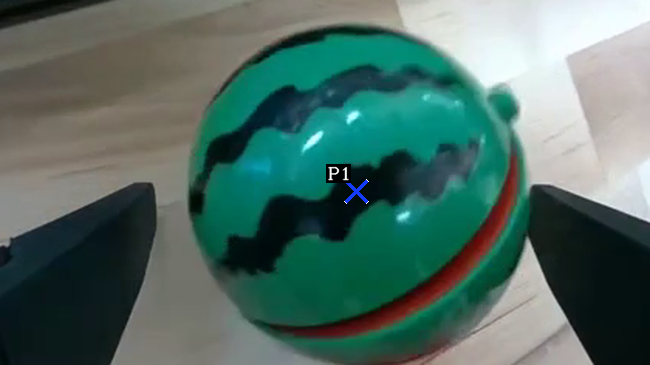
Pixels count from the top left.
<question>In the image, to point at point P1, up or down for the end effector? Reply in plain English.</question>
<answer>Up, toward point P1.</answer>
